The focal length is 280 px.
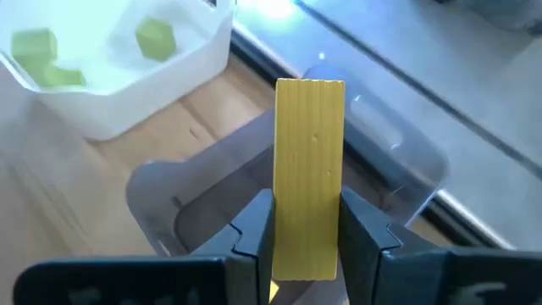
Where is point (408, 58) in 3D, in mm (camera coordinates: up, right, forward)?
(535, 748, 1534)

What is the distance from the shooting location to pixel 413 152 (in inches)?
9.25

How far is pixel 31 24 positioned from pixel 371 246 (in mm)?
361

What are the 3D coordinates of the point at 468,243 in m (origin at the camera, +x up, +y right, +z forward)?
(-0.084, 0.180, 0.253)

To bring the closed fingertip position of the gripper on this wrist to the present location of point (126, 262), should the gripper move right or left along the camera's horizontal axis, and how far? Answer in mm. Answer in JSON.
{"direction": "left", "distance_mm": 30}

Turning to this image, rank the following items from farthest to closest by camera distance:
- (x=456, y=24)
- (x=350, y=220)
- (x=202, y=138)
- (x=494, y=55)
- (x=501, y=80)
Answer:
1. (x=456, y=24)
2. (x=494, y=55)
3. (x=501, y=80)
4. (x=202, y=138)
5. (x=350, y=220)

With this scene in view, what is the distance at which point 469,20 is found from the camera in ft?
6.08

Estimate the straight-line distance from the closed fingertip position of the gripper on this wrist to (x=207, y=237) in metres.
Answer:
0.16

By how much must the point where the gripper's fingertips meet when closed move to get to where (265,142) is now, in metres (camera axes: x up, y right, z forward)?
(0.029, -0.021, 0.173)

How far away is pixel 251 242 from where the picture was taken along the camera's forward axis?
0.06 metres

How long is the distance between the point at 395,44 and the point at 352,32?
261 mm

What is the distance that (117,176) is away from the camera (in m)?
0.26

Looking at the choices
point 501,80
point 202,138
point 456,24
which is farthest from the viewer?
point 456,24

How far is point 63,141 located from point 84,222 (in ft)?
0.30

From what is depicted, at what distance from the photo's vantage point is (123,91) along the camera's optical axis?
0.777ft

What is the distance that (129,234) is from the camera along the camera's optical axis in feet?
0.76

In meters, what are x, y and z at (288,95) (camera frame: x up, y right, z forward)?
(0.020, 0.004, 0.094)

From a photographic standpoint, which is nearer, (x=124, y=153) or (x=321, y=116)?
(x=321, y=116)

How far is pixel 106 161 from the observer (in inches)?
10.31

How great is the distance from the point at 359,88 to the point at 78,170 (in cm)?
26.9

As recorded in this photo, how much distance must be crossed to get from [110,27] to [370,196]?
0.36 m

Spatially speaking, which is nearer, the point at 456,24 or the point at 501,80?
the point at 501,80

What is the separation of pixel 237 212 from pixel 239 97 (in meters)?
0.14

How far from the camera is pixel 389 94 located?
1.31 metres

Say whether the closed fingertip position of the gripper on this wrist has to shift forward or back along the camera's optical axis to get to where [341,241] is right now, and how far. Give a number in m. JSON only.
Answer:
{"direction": "back", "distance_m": 0.021}

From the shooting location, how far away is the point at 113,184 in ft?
0.82

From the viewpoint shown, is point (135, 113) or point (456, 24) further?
point (456, 24)
